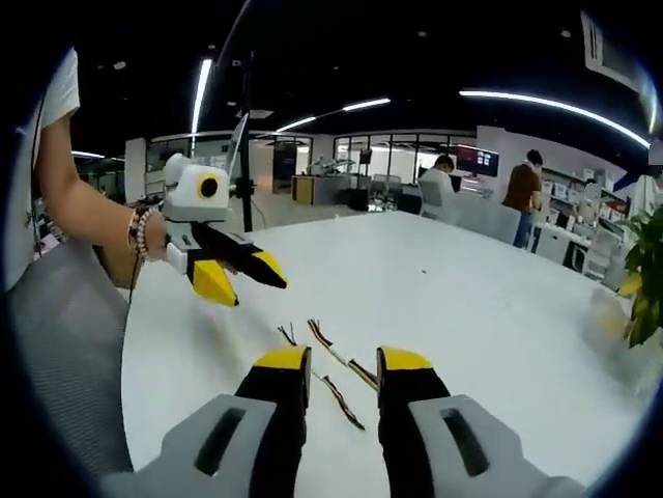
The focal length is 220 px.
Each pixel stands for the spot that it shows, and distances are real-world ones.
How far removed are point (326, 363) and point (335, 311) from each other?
104 mm

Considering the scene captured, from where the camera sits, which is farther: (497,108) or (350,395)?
(497,108)

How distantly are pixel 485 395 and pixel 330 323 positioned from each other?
235 millimetres

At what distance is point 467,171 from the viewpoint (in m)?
2.56

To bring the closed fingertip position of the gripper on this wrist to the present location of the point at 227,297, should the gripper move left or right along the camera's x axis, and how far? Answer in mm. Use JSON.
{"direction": "left", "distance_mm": 103}

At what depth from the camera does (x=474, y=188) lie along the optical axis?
261.1 cm

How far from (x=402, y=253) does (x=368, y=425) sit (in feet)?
1.55

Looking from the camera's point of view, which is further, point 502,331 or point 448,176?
point 448,176

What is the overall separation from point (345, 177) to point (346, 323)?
17.760ft

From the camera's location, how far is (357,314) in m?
0.33

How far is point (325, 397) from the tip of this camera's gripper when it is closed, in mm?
114

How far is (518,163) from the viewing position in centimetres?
344.9

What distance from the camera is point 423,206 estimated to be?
93.11 inches

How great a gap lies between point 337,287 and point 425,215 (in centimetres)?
220.9

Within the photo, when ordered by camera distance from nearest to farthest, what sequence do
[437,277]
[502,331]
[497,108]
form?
[502,331] < [437,277] < [497,108]

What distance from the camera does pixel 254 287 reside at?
14.91 inches

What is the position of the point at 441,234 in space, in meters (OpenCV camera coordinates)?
(0.404, -0.072, 0.801)

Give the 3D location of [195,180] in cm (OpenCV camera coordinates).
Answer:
(-15.7, -7.9, 19.1)

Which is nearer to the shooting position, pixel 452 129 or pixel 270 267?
pixel 270 267

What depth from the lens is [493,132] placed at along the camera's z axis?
12.347 feet

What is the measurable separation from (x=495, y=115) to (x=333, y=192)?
15.113 ft

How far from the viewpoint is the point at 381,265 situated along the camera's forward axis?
0.51m

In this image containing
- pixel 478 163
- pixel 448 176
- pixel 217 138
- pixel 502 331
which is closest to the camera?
pixel 502 331

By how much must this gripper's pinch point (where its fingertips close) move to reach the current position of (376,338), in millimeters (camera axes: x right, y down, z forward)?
(39, 60, 151)

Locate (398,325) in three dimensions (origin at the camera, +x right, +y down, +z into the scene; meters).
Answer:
(0.087, 0.106, 0.304)

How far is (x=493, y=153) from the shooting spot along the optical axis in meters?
2.28

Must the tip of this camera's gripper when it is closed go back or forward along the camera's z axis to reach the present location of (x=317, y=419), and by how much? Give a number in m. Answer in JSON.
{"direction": "forward", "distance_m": 0.036}
